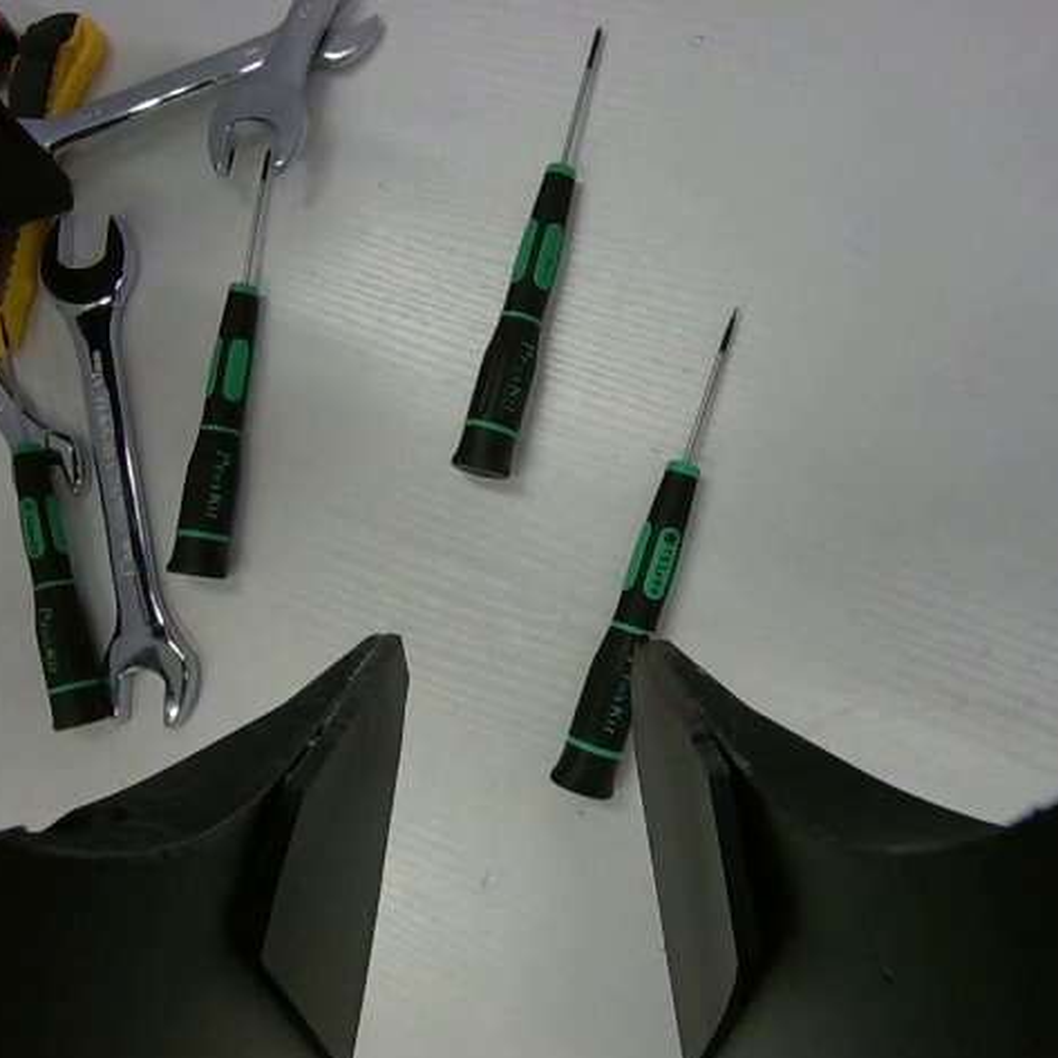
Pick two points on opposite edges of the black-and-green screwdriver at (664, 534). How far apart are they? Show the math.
Physical span ≈ 14.6 cm
Endpoints: (578, 793), (738, 312)
Span in pixels = √((738 − 578)² + (793 − 312)²) = 507 px
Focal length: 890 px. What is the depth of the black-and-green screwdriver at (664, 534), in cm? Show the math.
Distance = focal length × physical span / span in pixels = 890 × 14.6 / 507 = 25.6 cm
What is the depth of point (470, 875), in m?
0.262
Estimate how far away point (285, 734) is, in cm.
9.9
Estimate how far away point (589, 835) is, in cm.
25.5
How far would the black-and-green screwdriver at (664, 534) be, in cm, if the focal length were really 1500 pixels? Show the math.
Distance = focal length × physical span / span in pixels = 1500 × 14.6 / 507 = 43.2 cm
